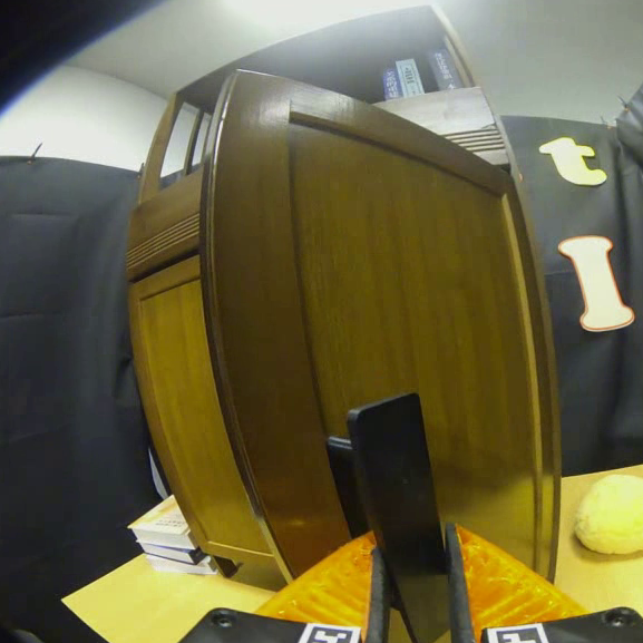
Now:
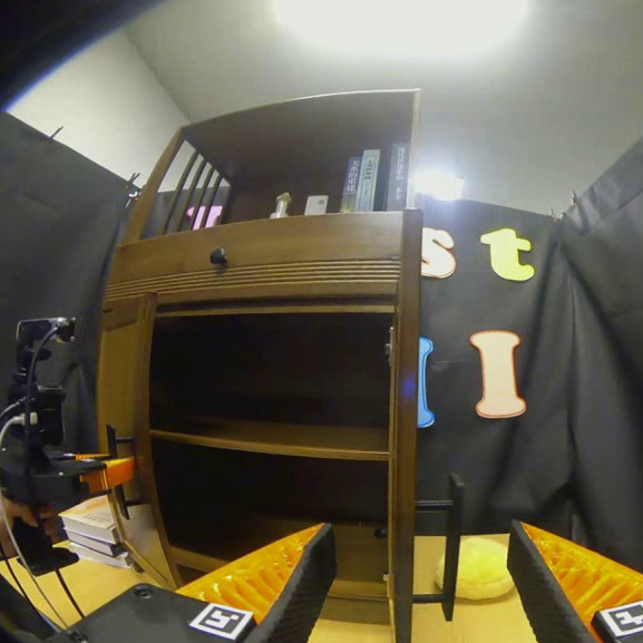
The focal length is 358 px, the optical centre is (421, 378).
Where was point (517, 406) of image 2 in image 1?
[625, 315]
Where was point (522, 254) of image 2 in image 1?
[587, 160]
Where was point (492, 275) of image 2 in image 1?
[562, 183]
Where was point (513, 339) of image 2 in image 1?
[604, 243]
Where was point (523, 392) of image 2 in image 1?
[627, 300]
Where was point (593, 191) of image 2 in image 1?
[642, 94]
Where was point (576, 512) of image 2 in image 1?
out of view
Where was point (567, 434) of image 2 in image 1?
out of view
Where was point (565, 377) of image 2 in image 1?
out of view
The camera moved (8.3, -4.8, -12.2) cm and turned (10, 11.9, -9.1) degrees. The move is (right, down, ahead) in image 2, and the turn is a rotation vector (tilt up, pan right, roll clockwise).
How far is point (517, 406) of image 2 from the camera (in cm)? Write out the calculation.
Match in image 1: (625, 315)
Lens distortion: too large to triangulate
Depth: about 121.0 cm
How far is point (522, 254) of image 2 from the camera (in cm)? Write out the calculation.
Match in image 1: (587, 160)
Lens distortion: too large to triangulate
Depth: about 132.0 cm
